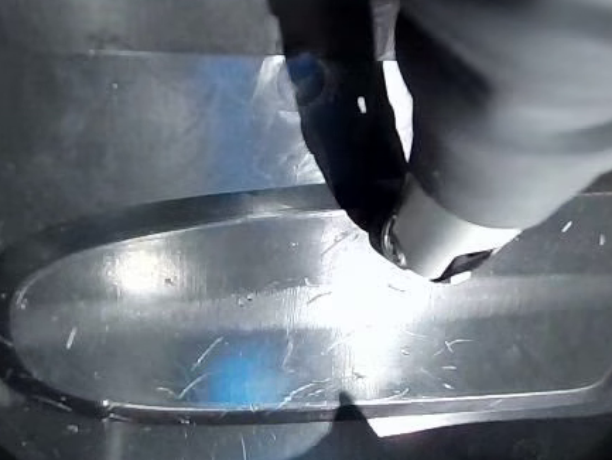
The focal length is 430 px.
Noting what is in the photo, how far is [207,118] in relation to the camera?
9.2 centimetres

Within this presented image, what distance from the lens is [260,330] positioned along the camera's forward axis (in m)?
0.117

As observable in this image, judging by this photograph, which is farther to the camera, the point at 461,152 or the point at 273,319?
the point at 273,319

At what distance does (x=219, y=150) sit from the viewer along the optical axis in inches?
3.76

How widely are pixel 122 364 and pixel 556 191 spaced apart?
104 mm

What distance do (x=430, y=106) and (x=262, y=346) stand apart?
0.082 meters

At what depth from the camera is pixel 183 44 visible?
8.4cm

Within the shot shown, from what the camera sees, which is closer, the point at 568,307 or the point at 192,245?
the point at 192,245

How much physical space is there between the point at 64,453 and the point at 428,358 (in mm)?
103

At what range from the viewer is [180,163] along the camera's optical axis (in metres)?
0.095

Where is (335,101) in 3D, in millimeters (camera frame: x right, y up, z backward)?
(7, 29, -95)

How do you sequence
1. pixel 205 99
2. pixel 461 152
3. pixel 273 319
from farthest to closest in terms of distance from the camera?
pixel 273 319 > pixel 205 99 > pixel 461 152

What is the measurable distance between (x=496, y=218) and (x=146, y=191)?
7.3cm

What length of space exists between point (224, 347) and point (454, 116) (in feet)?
0.281

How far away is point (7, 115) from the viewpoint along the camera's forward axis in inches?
3.39

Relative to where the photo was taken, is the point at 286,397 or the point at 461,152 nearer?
the point at 461,152

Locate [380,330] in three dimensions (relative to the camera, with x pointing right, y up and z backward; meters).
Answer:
(0.022, -0.029, -0.126)

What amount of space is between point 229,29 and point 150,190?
0.038 metres

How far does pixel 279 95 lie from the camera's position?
0.302 feet

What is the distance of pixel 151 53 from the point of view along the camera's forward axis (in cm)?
8.4

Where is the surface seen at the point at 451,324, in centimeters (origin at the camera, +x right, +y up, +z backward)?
(4.6, -3.0, -13.2)

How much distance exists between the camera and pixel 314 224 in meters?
0.107

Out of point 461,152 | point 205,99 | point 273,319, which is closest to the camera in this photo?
point 461,152
